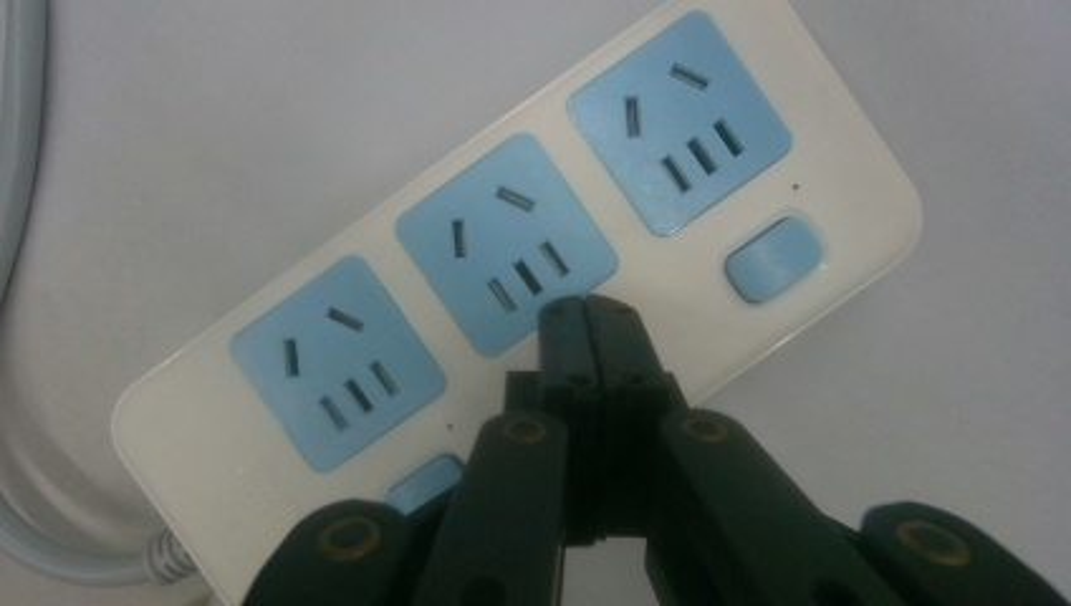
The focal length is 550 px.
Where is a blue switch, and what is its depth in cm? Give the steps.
Pixel: (774, 261)
Endpoints: (733, 288), (815, 233)
Apparent size = √((815 - 733)² + (288 - 233)²) = 99 px
True size ≈ 1.9 cm
Distance = focal length × true size / apparent size = 550 × 1.9 / 99 = 10.6 cm
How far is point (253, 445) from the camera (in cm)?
11.3
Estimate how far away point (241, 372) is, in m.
0.112
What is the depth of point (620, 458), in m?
0.077
